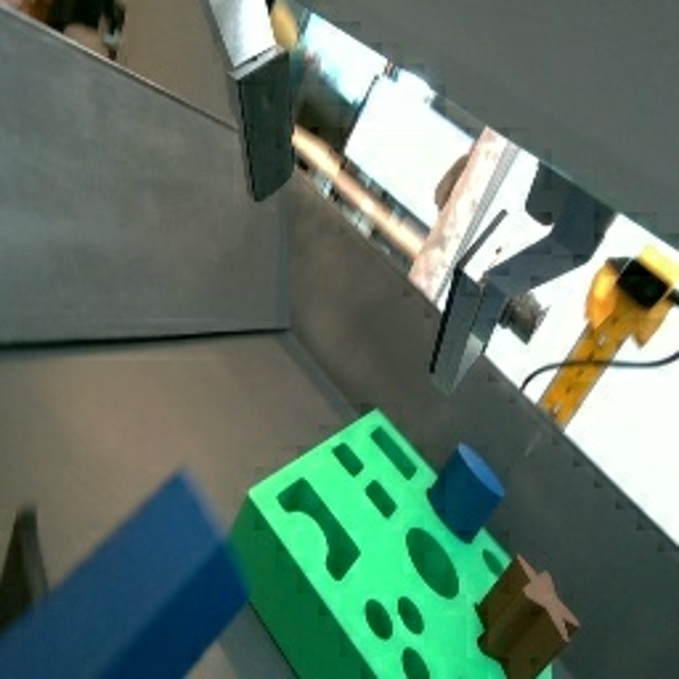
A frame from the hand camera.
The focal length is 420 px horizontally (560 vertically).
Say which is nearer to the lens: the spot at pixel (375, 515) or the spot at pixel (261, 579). The spot at pixel (261, 579)
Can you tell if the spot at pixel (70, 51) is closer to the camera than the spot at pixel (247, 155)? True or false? False
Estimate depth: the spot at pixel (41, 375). Approx. 12.4 inches
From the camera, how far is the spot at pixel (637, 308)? Approx. 18.4 inches
